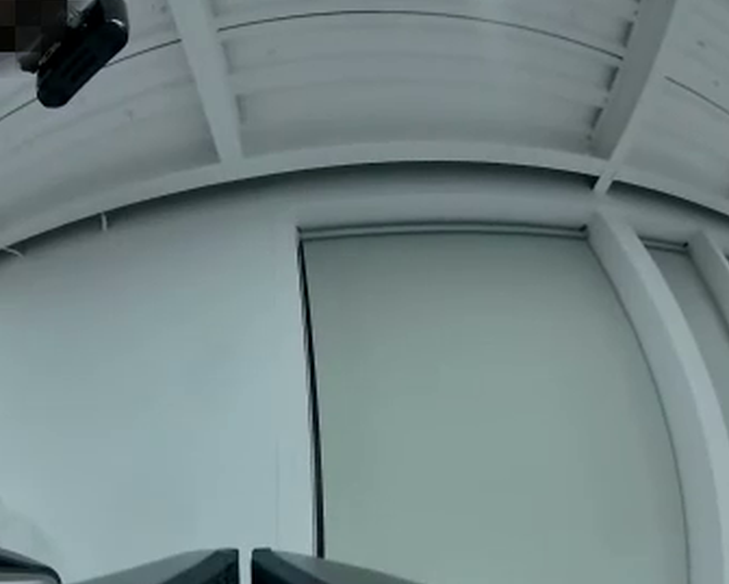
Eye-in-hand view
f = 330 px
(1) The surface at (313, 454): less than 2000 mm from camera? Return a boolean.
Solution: True
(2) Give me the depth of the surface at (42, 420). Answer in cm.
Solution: 71.1
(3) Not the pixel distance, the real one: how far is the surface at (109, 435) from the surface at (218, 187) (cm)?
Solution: 123.3
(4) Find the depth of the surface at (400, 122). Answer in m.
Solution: 1.513
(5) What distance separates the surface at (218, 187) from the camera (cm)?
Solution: 151.4
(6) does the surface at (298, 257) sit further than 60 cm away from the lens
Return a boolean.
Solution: True
